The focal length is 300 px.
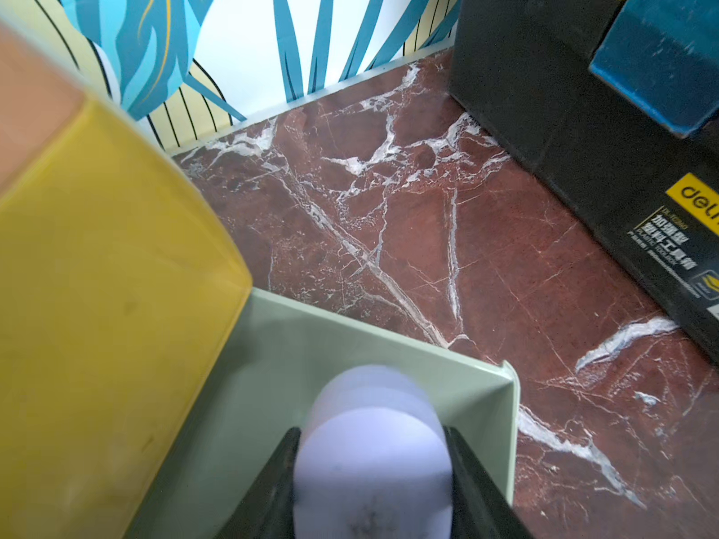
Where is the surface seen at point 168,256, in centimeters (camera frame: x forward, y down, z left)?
(8.7, -0.3, 5.3)

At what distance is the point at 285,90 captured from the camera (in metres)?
0.34

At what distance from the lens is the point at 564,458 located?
0.593ft

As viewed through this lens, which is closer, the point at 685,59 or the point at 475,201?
the point at 685,59

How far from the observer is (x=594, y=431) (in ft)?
0.61

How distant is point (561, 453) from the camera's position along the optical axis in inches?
7.15

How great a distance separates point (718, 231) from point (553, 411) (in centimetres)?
13.4

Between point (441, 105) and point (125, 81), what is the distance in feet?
0.95

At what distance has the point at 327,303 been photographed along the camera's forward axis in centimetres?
22.9

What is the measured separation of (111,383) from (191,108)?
30.9cm

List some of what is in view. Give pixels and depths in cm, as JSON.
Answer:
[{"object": "lilac case", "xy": [369, 481], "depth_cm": 7.4}]

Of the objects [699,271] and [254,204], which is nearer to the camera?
[699,271]

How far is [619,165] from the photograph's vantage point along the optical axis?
0.629 feet

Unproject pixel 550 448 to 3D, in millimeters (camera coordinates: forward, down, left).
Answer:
(183, 104, -119)

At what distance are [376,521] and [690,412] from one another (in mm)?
240

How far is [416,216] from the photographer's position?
10.11 inches

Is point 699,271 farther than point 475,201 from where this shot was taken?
No

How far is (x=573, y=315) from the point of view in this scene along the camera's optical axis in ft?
0.71
